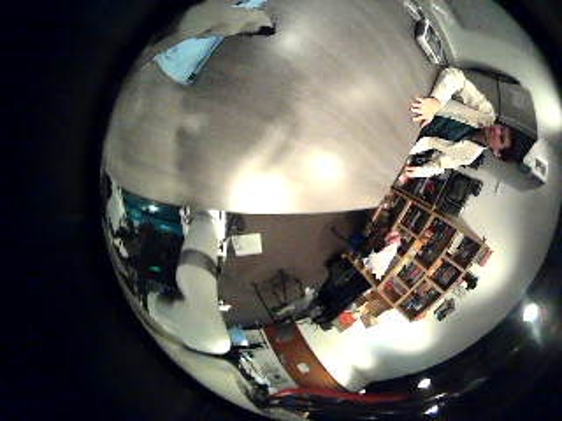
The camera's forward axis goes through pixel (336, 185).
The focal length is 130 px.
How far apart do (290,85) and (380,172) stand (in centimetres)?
36.3

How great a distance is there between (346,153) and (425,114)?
37.5cm

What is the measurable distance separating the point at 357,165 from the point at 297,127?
0.634ft

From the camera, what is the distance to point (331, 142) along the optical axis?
0.290 m

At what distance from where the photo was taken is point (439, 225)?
146.4cm

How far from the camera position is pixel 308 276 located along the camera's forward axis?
6.114ft

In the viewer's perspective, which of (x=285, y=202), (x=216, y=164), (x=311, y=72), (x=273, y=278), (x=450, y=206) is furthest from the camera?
(x=273, y=278)

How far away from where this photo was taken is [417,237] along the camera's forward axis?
151.9 centimetres

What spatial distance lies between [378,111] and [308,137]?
21.3cm

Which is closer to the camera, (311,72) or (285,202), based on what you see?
(311,72)

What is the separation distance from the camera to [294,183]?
0.282 metres

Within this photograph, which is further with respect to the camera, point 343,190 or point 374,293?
point 374,293

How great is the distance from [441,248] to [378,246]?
100.2cm

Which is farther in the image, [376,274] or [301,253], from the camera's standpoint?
[301,253]

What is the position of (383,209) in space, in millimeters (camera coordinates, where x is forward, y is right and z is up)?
(1987, 735, -382)

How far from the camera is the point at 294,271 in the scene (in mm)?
1623

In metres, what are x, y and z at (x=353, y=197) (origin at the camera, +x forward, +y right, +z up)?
(0.413, 0.053, -0.038)

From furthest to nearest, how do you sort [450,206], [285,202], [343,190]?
[450,206], [343,190], [285,202]

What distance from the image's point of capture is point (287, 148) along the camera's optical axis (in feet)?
0.793

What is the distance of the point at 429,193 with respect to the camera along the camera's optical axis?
5.344ft

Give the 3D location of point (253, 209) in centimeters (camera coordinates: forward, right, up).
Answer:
(25.1, -17.8, -5.2)

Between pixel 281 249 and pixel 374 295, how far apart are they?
66.73 inches

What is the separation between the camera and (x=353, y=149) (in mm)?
334
